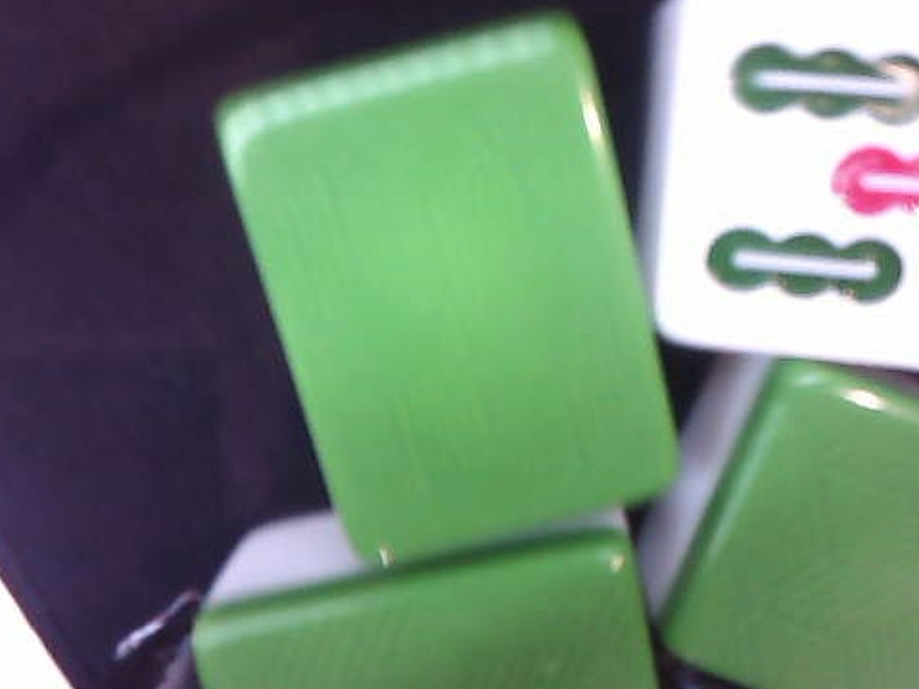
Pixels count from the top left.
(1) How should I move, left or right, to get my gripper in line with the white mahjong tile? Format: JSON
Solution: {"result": "right"}
